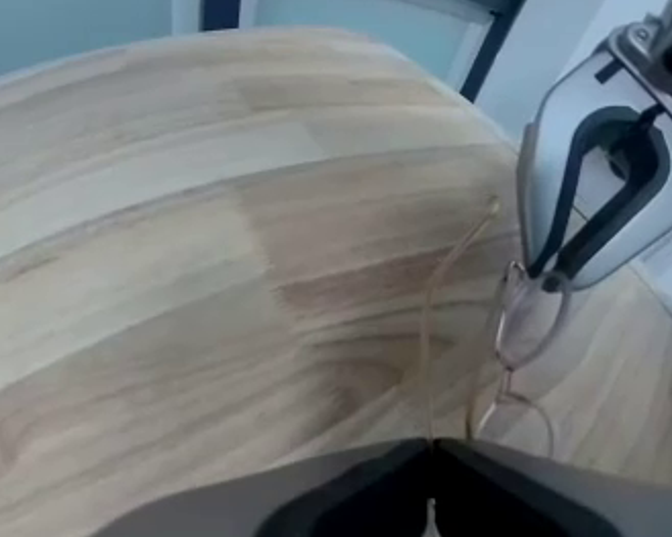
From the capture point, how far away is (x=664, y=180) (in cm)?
8.6

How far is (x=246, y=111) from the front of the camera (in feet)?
0.802

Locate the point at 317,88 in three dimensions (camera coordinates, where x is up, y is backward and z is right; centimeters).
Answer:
(17.6, -29.0, -2.5)

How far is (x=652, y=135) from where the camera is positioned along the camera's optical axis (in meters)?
0.086

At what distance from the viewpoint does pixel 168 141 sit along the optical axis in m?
0.209

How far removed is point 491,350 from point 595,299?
115mm

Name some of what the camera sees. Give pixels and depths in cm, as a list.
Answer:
- lenses (517, 321): 15.2 cm

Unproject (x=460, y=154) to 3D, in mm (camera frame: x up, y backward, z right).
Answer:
(107, -256, 109)

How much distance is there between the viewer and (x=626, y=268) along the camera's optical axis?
0.199 meters

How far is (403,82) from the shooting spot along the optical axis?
0.344 meters

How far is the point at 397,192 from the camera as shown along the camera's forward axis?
0.673 feet

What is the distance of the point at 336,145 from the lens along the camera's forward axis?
0.754 ft

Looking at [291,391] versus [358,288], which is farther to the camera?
[358,288]

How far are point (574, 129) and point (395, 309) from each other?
121 millimetres

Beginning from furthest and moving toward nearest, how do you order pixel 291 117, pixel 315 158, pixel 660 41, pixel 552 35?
pixel 552 35
pixel 291 117
pixel 315 158
pixel 660 41

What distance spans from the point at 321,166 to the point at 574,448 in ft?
0.753

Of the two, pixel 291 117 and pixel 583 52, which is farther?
pixel 583 52

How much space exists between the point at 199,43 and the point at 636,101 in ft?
1.444
